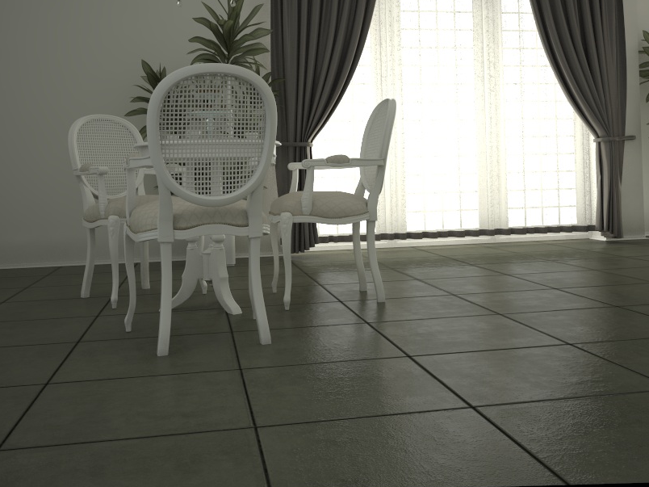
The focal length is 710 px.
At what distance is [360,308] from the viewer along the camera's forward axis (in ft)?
11.6

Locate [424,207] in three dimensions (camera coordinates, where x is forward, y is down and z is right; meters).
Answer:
(6.31, -0.32, 0.89)

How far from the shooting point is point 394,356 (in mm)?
2554

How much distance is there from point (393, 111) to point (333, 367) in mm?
1629

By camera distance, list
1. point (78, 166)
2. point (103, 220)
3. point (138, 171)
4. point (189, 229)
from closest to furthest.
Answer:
point (189, 229), point (103, 220), point (78, 166), point (138, 171)

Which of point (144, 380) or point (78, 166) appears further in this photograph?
point (78, 166)

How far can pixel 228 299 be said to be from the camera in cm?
351

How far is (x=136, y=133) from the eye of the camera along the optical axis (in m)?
4.36

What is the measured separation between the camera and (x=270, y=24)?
5.75 m

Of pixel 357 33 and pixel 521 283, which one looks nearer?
pixel 521 283

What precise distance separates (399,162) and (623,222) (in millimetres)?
2265

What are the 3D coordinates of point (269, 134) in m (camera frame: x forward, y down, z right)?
(2.69, -0.41, -0.21)

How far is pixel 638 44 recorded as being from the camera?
690 centimetres

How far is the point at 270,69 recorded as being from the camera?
19.6 ft

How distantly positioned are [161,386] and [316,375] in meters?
0.49

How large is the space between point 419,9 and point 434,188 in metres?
1.58

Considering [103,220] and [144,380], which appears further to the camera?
[103,220]

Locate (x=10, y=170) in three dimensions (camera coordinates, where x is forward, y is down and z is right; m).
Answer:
(5.68, -0.59, -2.50)

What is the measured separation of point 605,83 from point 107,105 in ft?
14.2

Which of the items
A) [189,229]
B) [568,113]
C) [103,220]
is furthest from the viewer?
[568,113]

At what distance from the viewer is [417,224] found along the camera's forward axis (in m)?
6.22

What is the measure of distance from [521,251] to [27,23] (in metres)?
4.42

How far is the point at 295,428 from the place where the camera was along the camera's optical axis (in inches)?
73.1
